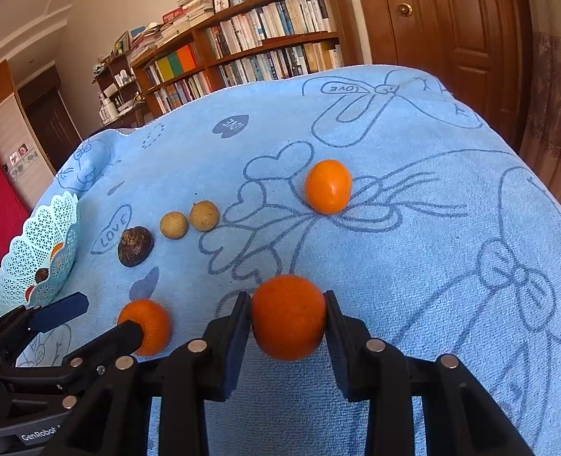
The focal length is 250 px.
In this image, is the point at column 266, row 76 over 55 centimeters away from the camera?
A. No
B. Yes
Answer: B
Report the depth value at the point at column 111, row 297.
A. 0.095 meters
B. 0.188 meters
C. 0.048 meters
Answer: B
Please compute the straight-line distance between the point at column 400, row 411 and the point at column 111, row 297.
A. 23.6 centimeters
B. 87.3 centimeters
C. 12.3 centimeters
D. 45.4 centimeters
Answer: A
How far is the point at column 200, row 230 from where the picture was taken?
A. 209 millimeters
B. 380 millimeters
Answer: A
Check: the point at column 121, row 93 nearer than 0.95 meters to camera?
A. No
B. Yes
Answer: A
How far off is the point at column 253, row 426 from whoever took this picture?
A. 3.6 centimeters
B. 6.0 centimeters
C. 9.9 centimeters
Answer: C
